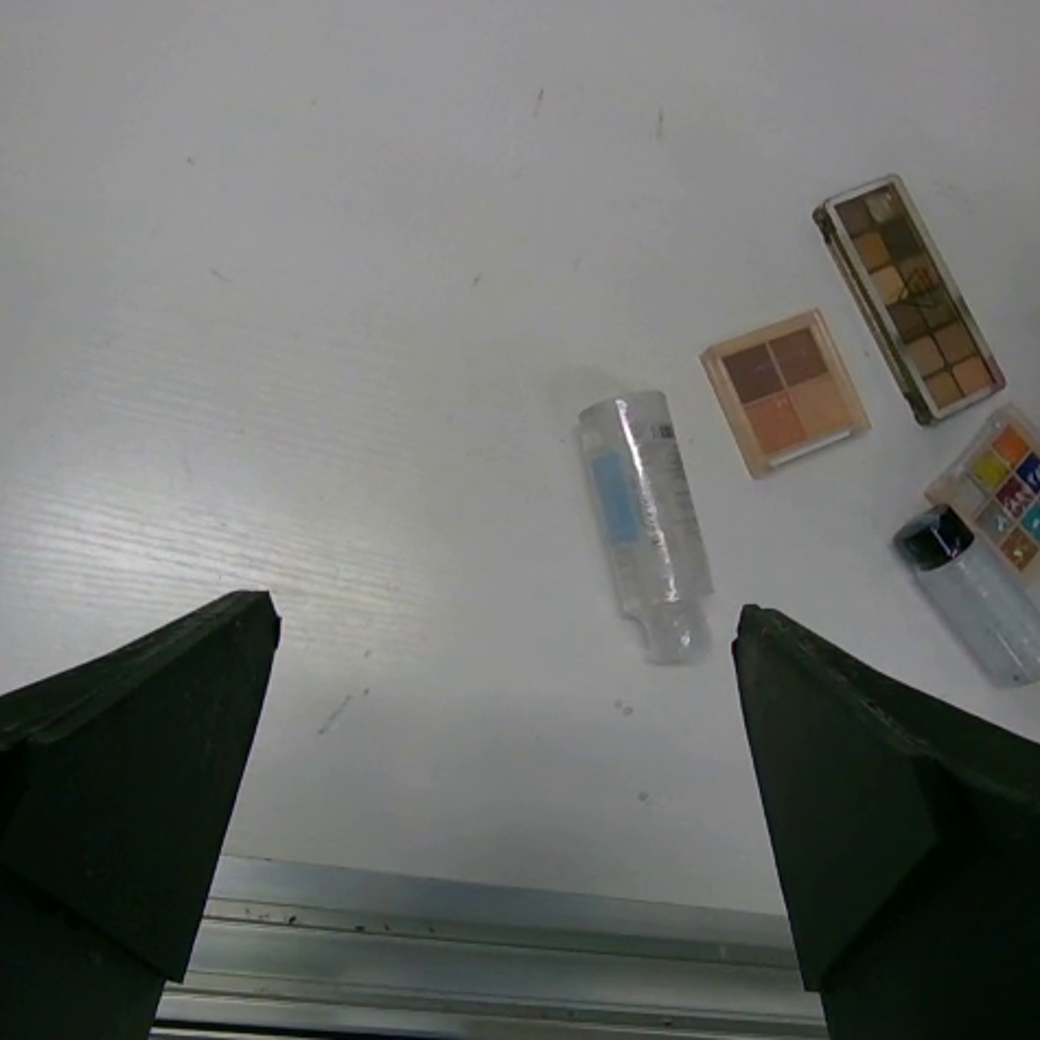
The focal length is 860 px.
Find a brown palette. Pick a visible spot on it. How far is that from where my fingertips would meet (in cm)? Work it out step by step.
Where the fingertips would meet: pixel (499, 619), depth ≈ 14.9 cm
Brown palette: pixel (907, 296), depth ≈ 44.9 cm
Forward = object depth - fingertip depth = 44.9 - 14.9 = 30.0 cm
Right of the fingertips ≈ 20.2 cm
Down from the fingertips ≈ -13.5 cm
Total distance = sqrt(forward^2 + right^2 + down^2) = sqrt(30.0^2 + 20.2^2 + (-13.5)^2) = 38.6 cm
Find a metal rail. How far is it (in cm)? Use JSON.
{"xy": [493, 933], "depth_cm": 36.8}
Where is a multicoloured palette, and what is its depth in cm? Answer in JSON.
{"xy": [1017, 489], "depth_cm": 44.7}
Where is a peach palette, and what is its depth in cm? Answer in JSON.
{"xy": [787, 393], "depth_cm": 42.6}
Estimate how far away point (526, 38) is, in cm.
43.5
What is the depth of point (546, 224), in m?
0.420
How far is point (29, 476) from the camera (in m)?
0.358
